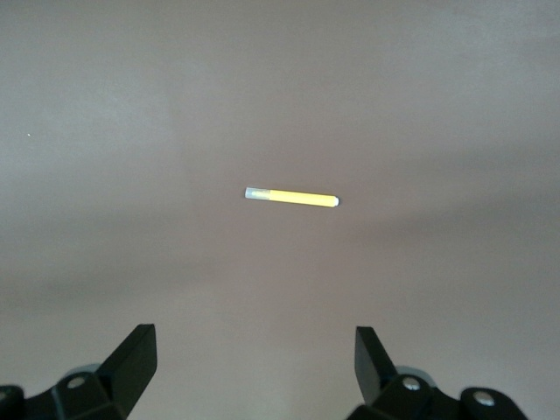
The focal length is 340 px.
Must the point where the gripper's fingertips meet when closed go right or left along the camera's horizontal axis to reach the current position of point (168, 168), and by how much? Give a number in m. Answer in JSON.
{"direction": "left", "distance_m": 0.154}

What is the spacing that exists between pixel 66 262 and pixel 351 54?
53.1cm

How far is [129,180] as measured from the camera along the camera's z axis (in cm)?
49.8

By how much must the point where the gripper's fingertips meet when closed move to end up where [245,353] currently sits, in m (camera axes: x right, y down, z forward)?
(-0.051, 0.180, 0.404)

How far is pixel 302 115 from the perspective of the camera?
0.460 m

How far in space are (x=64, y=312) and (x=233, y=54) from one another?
0.500m

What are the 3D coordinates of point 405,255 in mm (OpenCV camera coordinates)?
(185, 67, 506)

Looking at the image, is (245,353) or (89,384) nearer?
(89,384)

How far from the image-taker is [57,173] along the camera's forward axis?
19.75 inches

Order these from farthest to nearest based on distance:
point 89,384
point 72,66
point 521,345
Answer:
point 521,345 → point 72,66 → point 89,384

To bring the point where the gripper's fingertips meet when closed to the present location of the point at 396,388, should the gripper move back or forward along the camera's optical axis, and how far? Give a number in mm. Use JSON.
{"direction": "back", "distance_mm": 61}

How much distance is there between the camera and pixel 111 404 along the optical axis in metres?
0.087

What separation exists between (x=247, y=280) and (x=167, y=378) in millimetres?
244

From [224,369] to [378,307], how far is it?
28.2 cm

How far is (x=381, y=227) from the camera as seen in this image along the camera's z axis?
49.6 cm

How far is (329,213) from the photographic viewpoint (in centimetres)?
49.5

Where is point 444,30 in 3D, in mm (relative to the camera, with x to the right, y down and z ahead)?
(205, -229, 423)

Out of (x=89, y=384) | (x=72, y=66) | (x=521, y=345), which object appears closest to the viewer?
(x=89, y=384)

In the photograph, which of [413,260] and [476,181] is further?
[413,260]

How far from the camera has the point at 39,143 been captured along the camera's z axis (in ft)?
1.610

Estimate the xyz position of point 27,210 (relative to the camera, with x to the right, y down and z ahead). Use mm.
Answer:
(-395, -1, 520)

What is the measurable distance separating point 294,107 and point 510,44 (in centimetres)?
28.3

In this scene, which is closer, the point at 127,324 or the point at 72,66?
the point at 72,66

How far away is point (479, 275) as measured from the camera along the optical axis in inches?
19.99

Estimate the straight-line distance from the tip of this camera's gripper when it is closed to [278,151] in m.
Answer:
0.343

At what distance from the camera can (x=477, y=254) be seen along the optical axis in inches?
19.65

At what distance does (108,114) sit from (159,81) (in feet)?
0.289
